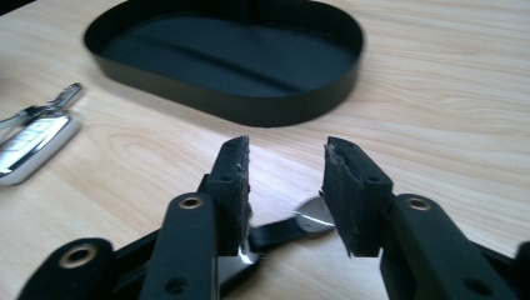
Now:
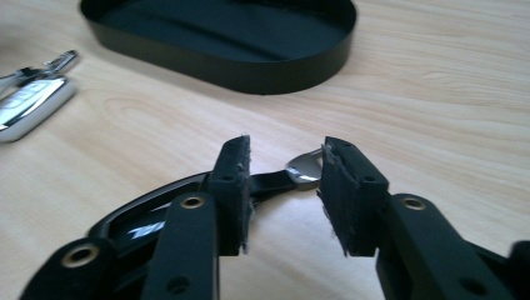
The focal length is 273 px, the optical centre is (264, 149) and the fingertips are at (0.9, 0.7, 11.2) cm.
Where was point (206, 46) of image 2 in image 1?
[210, 74]
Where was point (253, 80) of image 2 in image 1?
[257, 113]
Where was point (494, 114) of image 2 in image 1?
[518, 144]
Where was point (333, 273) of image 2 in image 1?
out of view
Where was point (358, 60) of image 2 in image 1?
[367, 85]
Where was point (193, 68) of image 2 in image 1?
[196, 100]
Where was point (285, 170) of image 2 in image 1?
[293, 218]
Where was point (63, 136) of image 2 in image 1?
[66, 178]
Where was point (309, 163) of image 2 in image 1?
[320, 207]
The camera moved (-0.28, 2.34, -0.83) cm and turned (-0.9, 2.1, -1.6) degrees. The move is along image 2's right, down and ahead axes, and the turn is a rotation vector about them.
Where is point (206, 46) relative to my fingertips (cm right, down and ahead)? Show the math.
Same point in image 1: (210, 74)
Lens distortion: small
Corrected for the turn = (210, 74) rotated by (0.9, -2.1, 1.6) degrees = (201, 67)
Disparity in y = 67 - 46 = 21 px
Pixels from centre = 67 - 149 = -82 px
Depth = (focal length × move down - pixels from centre × move ahead) / disparity = (273 × 2.34 - (-82) × (-0.83)) / 21 = (638.82 - 68.06) / 21 = 570.76 / 21 = 27.2 cm
Right of the camera = (x - centre x) × depth / focal length = (206 - 264) × 27.2 / 273 = -5.8 cm
Down from the camera = (y - centre y) × depth / focal length = (46 - 149) × 27.2 / 273 = -10.3 cm
From the fingertips = (right, down, depth) - fingertips = (-5.8, -10.3, 27.2) - (0.9, 0.7, 11.2) = (-6.7, -11.0, 16.0) cm
Between the fingers? no
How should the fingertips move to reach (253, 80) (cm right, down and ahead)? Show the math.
Same point in image 1: (257, 113)
Lens distortion: small
Corrected for the turn = (257, 113) rotated by (0.9, -2.1, 1.6) degrees = (248, 108)
Disparity in y = 108 - 80 = 28 px
Pixels from centre = 108 - 149 = -41 px
Depth = (focal length × move down - pixels from centre × move ahead) / disparity = (273 × 2.34 - (-41) × (-0.83)) / 28 = (638.82 - 34.03) / 28 = 604.79 / 28 = 21.6 cm
Right of the camera = (x - centre x) × depth / focal length = (253 - 264) × 21.6 / 273 = -0.9 cm
Down from the camera = (y - centre y) × depth / focal length = (80 - 149) × 21.6 / 273 = -5.5 cm
From the fingertips = (right, down, depth) - fingertips = (-0.9, -5.5, 21.6) - (0.9, 0.7, 11.2) = (-1.8, -6.2, 10.4) cm
Between the fingers? no
